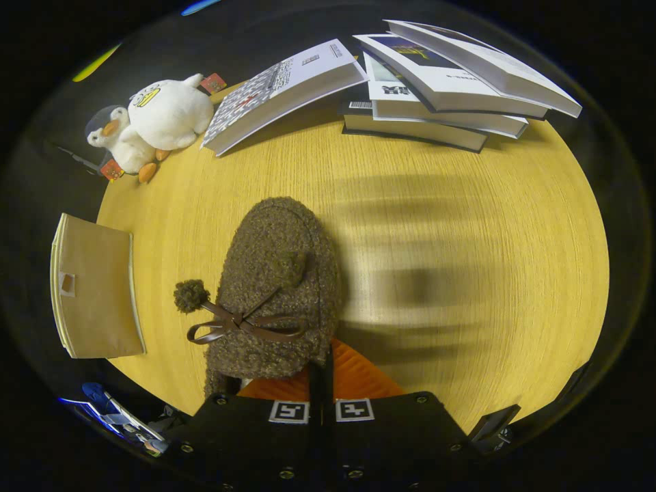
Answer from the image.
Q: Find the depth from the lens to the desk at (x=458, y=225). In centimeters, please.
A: 19.4 centimeters
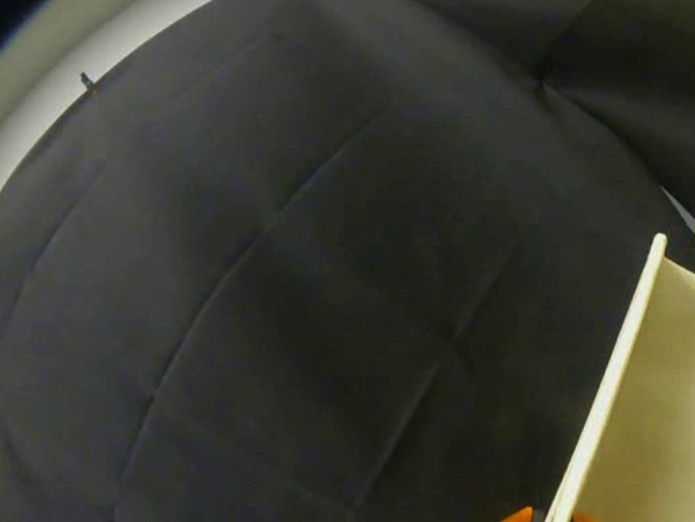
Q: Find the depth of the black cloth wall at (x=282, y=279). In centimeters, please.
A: 68.2 centimeters
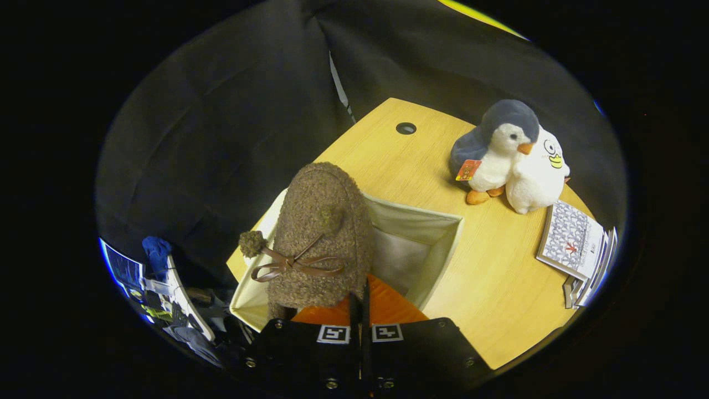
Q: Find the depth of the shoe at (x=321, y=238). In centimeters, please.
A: 12.5 centimeters
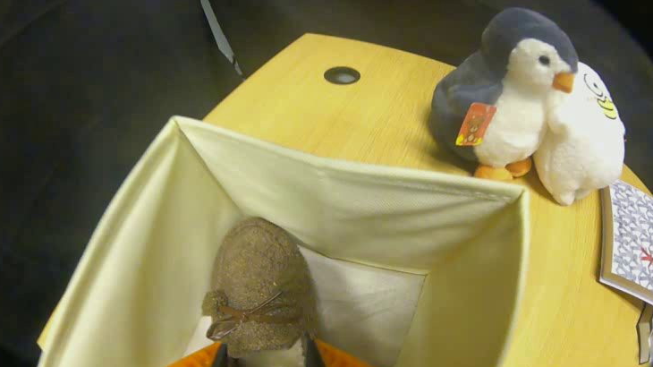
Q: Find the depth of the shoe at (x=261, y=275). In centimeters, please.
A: 18.0 centimeters
